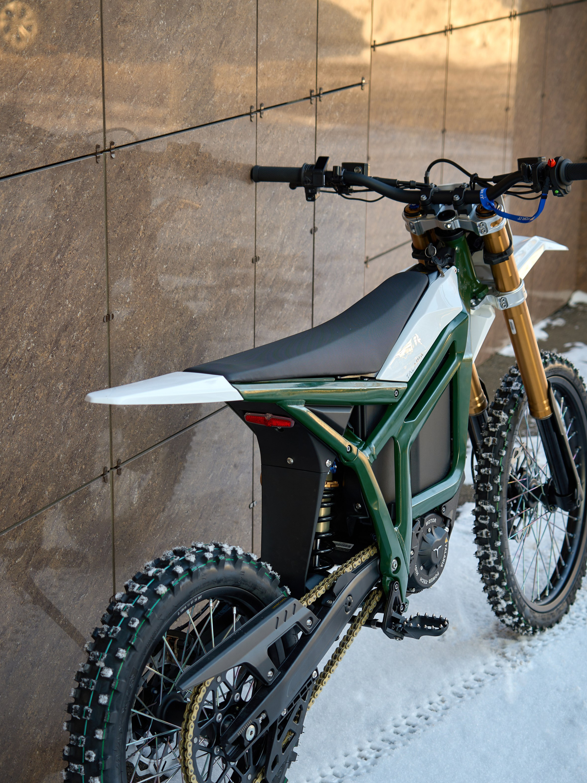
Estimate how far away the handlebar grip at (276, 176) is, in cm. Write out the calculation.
Endpoints: (250, 174), (301, 176)
Real size ≈ 10.6 cm
Size in the image = √((301 - 250)² + (176 - 174)²) = 51 px
Focal length ≈ 1670 px
Distance from the camera = focal length · real size / size in the image = 1670 · 10.6 / 51 = 347.1 cm
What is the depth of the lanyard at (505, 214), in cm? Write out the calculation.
Endpoints: (480, 203), (544, 208)
Real size ≈ 12.6 cm
Size in the image = √((544 - 480)² + (208 - 203)²) = 64 px
Distance from the camera = focal length · real size / size in the image = 1670 · 12.6 / 64 = 328.8 cm
